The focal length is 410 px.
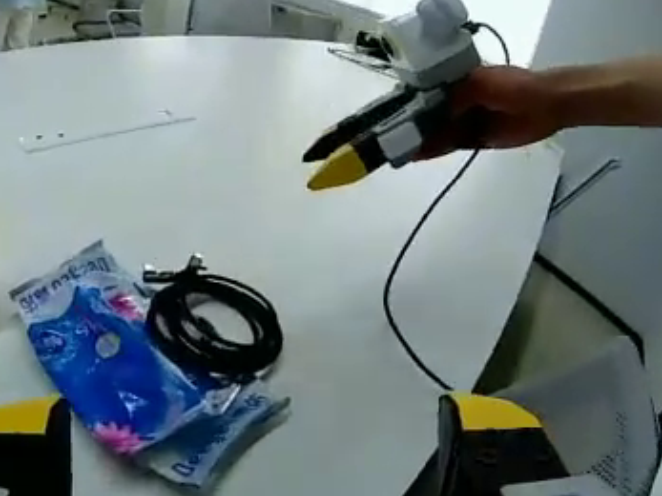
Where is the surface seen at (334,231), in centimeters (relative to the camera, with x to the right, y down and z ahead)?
(0.5, -1.9, 48.6)

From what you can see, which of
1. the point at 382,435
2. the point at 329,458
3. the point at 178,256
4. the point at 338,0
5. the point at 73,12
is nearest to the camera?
the point at 329,458

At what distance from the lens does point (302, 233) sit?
18.22 inches

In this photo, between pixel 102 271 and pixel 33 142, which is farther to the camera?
pixel 33 142

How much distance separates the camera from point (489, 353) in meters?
0.405

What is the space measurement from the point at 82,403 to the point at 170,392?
0.060 m

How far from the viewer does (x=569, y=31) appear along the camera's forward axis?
1.795m

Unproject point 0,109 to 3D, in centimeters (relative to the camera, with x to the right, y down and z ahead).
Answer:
(-53.1, -22.6, 46.6)

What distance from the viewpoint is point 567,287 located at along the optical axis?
2.303 metres

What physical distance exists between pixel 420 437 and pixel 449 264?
261mm

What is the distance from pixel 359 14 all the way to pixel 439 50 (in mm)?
2642

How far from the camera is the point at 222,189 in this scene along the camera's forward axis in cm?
48.2

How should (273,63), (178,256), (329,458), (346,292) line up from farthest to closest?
(273,63) > (346,292) > (178,256) > (329,458)

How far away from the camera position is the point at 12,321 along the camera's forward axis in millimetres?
242

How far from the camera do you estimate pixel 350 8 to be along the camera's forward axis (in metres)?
2.500

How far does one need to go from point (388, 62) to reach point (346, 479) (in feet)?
5.592

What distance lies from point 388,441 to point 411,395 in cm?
5.3

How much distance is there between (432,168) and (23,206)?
68.2cm

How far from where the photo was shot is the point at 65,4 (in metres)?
3.030

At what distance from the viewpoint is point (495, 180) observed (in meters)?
0.844

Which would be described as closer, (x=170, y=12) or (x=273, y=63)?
(x=273, y=63)

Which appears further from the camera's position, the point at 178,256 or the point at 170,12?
the point at 170,12

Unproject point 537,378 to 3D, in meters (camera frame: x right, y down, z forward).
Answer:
(0.179, 0.110, 0.299)
